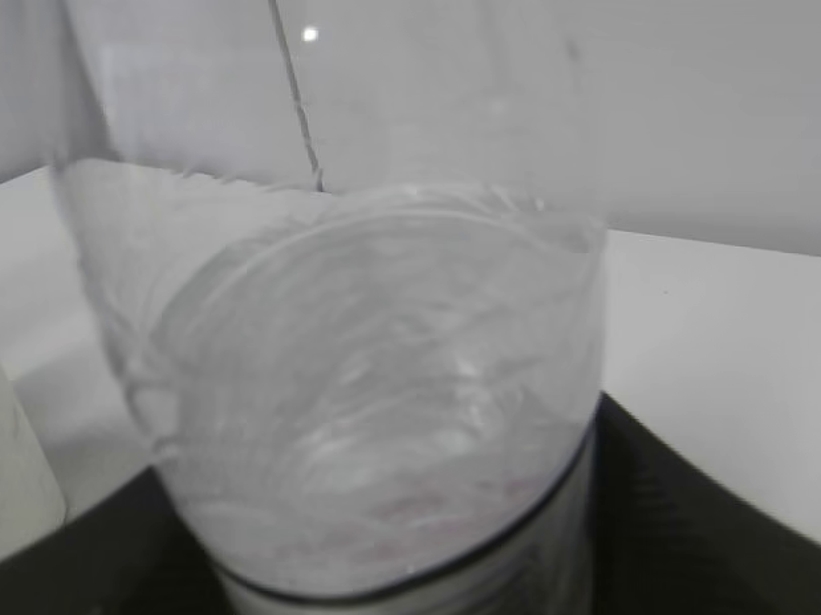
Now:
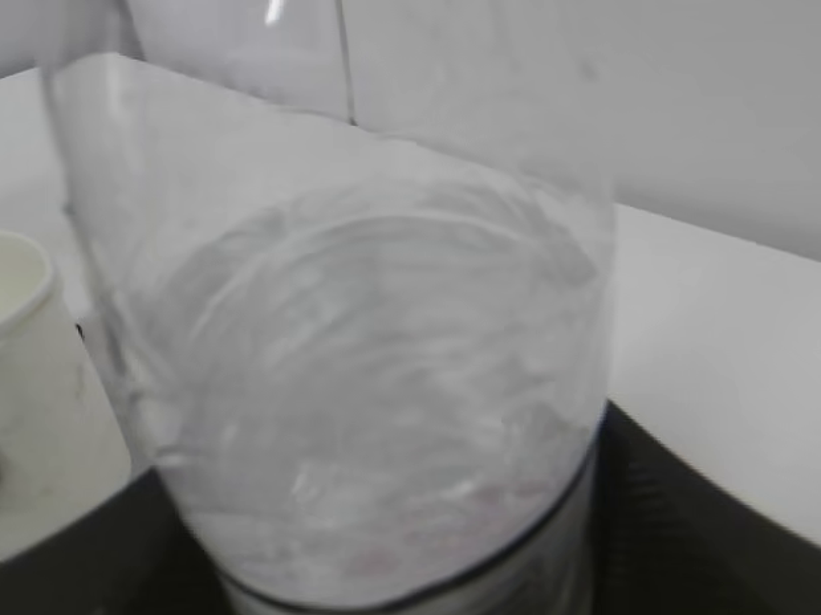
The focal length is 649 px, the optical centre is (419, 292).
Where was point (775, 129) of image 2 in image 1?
[722, 123]
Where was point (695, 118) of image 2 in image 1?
[643, 125]
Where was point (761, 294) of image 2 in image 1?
[737, 287]
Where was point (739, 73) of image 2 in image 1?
[677, 74]
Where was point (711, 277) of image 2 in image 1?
[684, 277]
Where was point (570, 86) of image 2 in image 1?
[518, 113]
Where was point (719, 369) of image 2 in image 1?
[703, 363]
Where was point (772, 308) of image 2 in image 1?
[750, 298]
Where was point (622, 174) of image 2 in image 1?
[583, 192]
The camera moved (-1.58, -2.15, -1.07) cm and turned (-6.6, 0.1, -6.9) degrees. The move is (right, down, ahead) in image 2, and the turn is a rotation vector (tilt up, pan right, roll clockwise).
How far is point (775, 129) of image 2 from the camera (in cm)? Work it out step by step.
Same point in image 1: (722, 123)
Lens distortion: small
Without the rotation = (722, 123) rotated by (6.6, -0.1, 6.9) degrees = (754, 80)
Parallax in y = 80 - 129 = -49 px
Pixels from centre = 80 - 292 = -212 px
Depth = (focal length * move down - pixels from centre * move ahead) / parallax = (649 * (-2.15) - (-212) * (-1.07)) / (-49) = (-1395.35 - 226.84) / (-49) = -1622.19 / (-49) = 33.1 cm
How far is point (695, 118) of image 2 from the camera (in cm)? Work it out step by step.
Same point in image 1: (643, 125)
Lens distortion: small
Without the rotation = (643, 125) rotated by (6.6, -0.1, 6.9) degrees = (673, 72)
Parallax in y = 72 - 118 = -46 px
Pixels from centre = 72 - 292 = -220 px
Depth = (focal length * move down - pixels from centre * move ahead) / parallax = (649 * (-2.15) - (-220) * (-1.07)) / (-46) = (-1395.35 - 235.4) / (-46) = -1630.75 / (-46) = 35.5 cm
